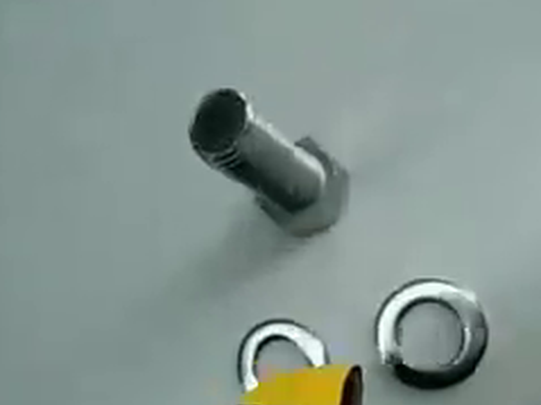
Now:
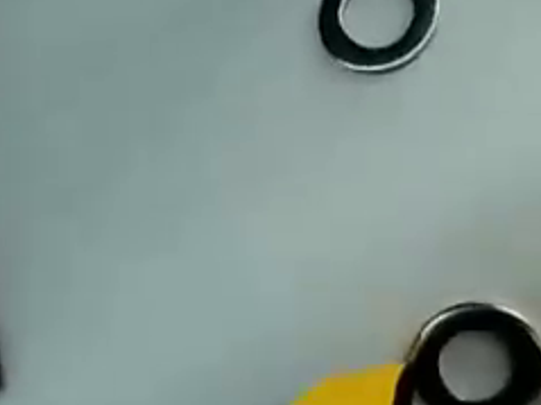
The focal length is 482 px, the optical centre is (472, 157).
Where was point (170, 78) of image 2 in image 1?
[129, 398]
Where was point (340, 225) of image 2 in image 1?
out of view
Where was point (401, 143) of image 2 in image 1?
out of view
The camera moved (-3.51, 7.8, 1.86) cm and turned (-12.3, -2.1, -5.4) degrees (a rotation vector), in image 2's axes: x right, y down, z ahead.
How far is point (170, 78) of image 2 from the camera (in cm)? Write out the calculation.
In image 1: (129, 398)
Lens distortion: too large to triangulate
Depth ≈ 13.8 cm
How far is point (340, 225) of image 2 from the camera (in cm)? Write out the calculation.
In image 1: out of view, so can't triangulate
Depth ≈ 13.3 cm
